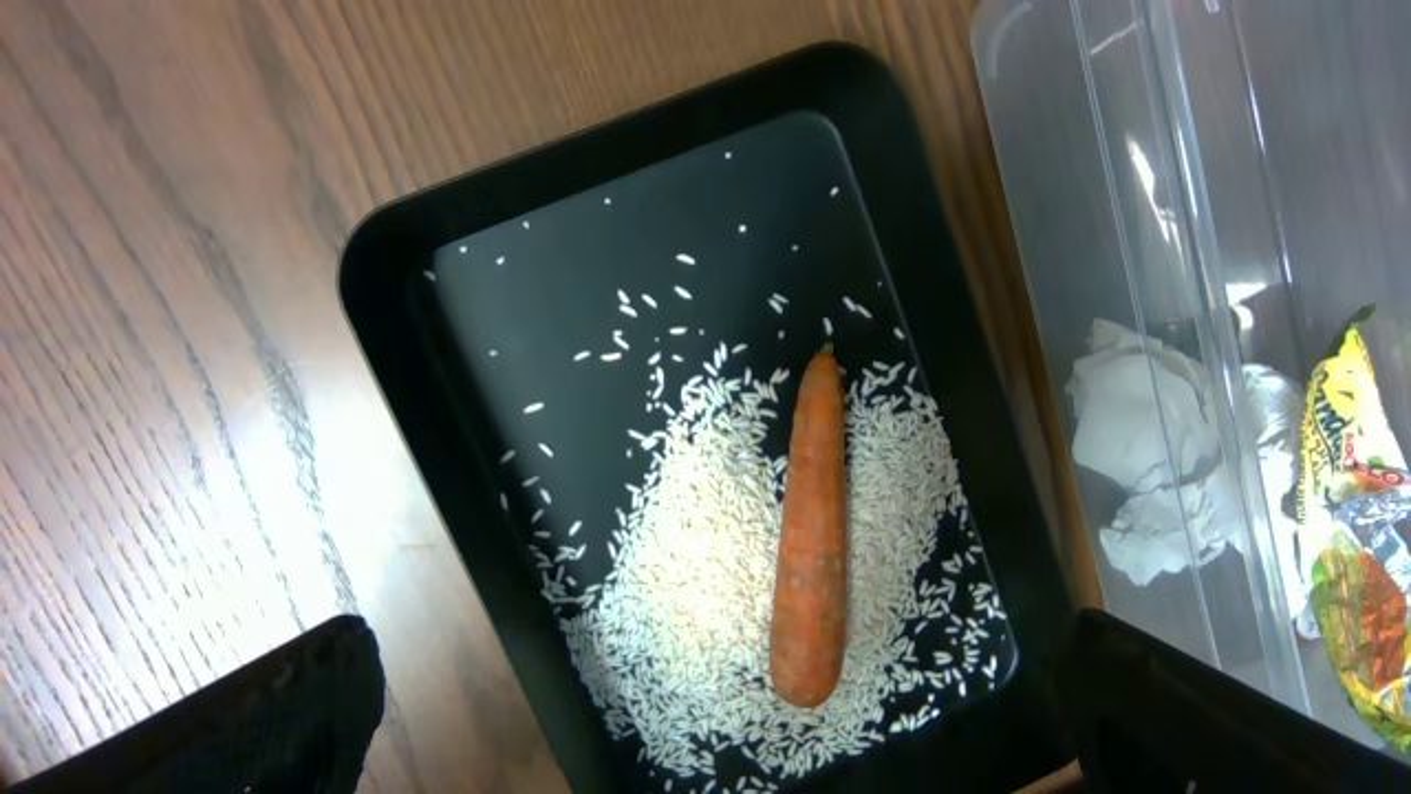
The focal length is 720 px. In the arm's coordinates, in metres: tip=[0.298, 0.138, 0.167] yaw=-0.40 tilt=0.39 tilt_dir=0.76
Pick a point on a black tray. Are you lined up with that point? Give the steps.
Black tray: pixel (380, 263)
Spot straight below the gripper: (631, 442)
Gap right in the image ≈ -0.082 m
Gap up in the image ≈ 0.063 m
Image right, in the arm's axes = (cos(yaw), sin(yaw)) = (cos(-0.40), sin(-0.40)) = (0.921, -0.389)
Image up, in the arm's axes = (-sin(yaw), cos(yaw)) = (0.389, 0.921)
Move = gap right × image right + gap up × image up = -0.082 × (0.921, -0.389) + 0.063 × (0.389, 0.921) = (-0.051, 0.090) m
New position = tip + move = (0.298, 0.138) + (-0.051, 0.090) = (0.247, 0.228) m
Distance to move = √((-0.051)² + 0.090²) = 0.103 m
Lined up (within 0.02 m)? 0.103 ≥ 0.02, so no
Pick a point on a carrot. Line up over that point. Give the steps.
Carrot: pixel (810, 530)
Spot straight below the gripper: (631, 442)
Gap right in the image ≈ 0.062 m
Gap up in the image ≈ -0.029 m
Image right, in the arm's axes = (cos(yaw), sin(yaw)) = (cos(-0.40), sin(-0.40)) = (0.921, -0.389)
Image up, in the arm's axes = (-sin(yaw), cos(yaw)) = (0.389, 0.921)
Move = gap right × image right + gap up × image up = 0.062 × (0.921, -0.389) + (-0.029) × (0.389, 0.921) = (0.046, -0.051) m
New position = tip + move = (0.298, 0.138) + (0.046, -0.051) = (0.344, 0.087) m
Distance to move = √(0.046² + (-0.051)²) = 0.069 m
Lined up already (within 0.02 m)? 0.069 ≥ 0.02, so no
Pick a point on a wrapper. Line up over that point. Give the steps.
Wrapper: pixel (1350, 519)
Spot straight below the gripper: (631, 442)
Gap right in the image ≈ 0.262 m
Gap up in the image ≈ -0.026 m
Image right, in the arm's axes = (cos(yaw), sin(yaw)) = (cos(-0.40), sin(-0.40)) = (0.921, -0.389)
Image up, in the arm's axes = (-sin(yaw), cos(yaw)) = (0.389, 0.921)
Move = gap right × image right + gap up × image up = 0.262 × (0.921, -0.389) + (-0.026) × (0.389, 0.921) = (0.231, -0.126) m
New position = tip + move = (0.298, 0.138) + (0.231, -0.126) = (0.529, 0.012) m
Distance to move = √(0.231² + (-0.126)²) = 0.263 m
Lined up already (within 0.02 m)? 0.263 ≥ 0.02, so no
